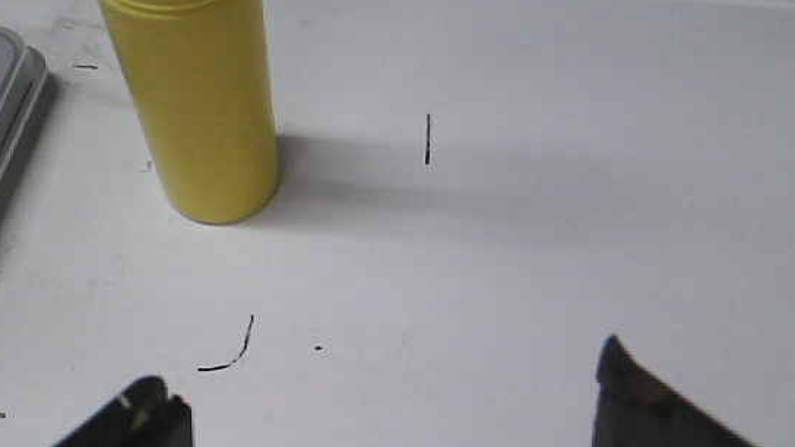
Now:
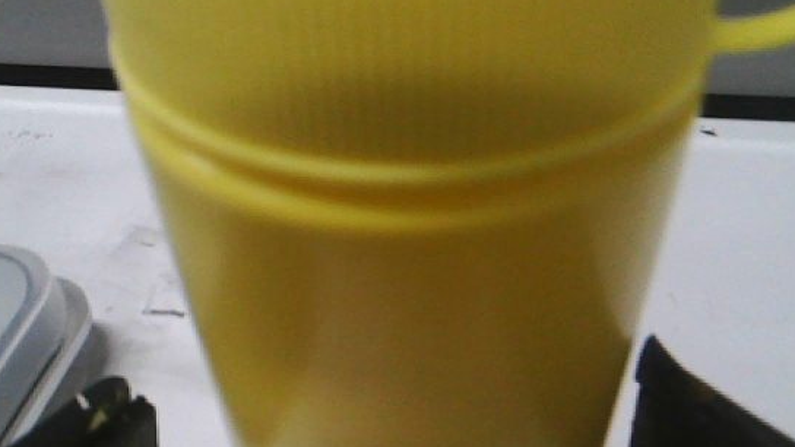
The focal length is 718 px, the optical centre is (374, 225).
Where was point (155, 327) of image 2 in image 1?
[81, 74]
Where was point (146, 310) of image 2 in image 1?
[74, 65]
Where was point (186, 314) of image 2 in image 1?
[98, 68]
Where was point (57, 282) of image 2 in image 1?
[28, 49]
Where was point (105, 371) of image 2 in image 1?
[58, 98]
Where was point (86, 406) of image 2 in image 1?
on the gripper
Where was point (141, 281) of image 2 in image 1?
[68, 49]
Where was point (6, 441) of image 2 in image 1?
[18, 124]
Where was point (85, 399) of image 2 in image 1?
on the gripper
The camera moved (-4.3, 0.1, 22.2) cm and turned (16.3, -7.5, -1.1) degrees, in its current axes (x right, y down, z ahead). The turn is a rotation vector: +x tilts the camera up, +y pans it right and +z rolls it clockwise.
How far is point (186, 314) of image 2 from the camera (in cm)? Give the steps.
Match in image 1: (98, 68)
Lens distortion: small
With the camera's turn undone = (98, 68) rotated by (-16.3, 7.5, 1.1) degrees = (207, 273)
Disparity in y = 273 − 314 = -41 px
Pixels from centre = 273 − 225 = 48 px
Depth = (focal length × move down − pixels from centre × move ahead) / disparity = (718 × 0.1 − 48 × 22.2) / (-41) = (71.8 − 1065.6) / (-41) = -993.8 / (-41) = 24.2 cm
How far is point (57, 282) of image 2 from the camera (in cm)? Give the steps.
Match in image 1: (28, 49)
Lens distortion: small
With the camera's turn undone = (28, 49) rotated by (-16.3, 7.5, 1.1) degrees = (147, 255)
Disparity in x = 147 − 57 = 90 px
Pixels from centre = 147 − 374 = -227 px
Depth = (focal length × move right − pixels from centre × move ahead) / disparity = (718 × (-4.3) − (-227) × 22.2) / 90 = (-3087.4 − (-5039.4)) / 90 = 1952 / 90 = 21.7 cm
